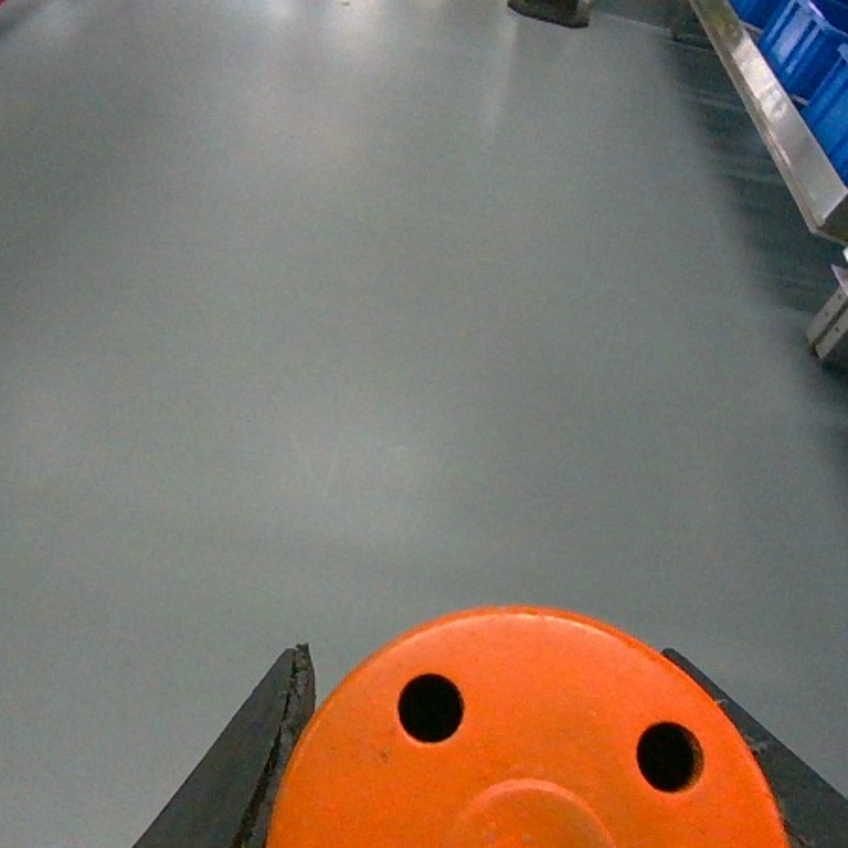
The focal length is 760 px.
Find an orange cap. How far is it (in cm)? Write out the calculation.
Location: (513, 754)
Edges: (294, 755), (750, 755)
Apparent size = 750 - 294 = 456 px
Physical size ~ 4.1 cm
Distance from the camera = focal length * physical size / apparent size = 760 * 4.1 / 456 = 6.8 cm
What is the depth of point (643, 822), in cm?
6.7
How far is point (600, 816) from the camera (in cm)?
6.2
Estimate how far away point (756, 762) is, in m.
0.071
